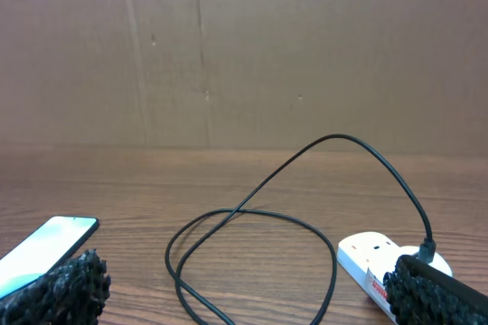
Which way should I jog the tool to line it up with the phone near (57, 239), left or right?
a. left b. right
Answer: a. left
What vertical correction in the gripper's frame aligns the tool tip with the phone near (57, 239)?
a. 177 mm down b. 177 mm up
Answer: a. 177 mm down
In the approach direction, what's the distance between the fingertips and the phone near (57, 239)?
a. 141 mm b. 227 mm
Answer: b. 227 mm
